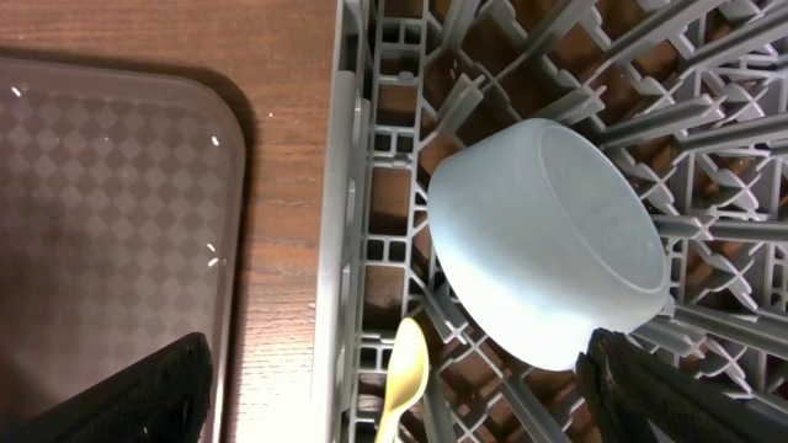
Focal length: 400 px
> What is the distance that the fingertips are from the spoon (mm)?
Roughly 144 mm.
